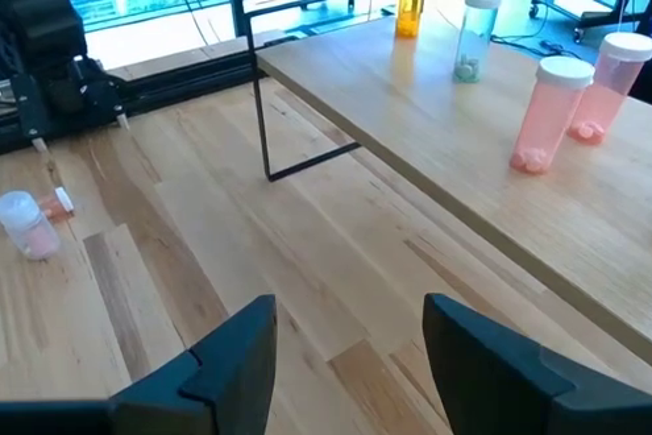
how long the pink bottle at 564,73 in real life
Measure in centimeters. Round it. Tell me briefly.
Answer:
My estimate is 6 cm.
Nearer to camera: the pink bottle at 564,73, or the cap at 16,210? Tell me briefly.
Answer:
Looks like the pink bottle.
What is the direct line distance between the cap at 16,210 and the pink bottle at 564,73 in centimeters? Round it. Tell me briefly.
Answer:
Estimated: 43 cm.
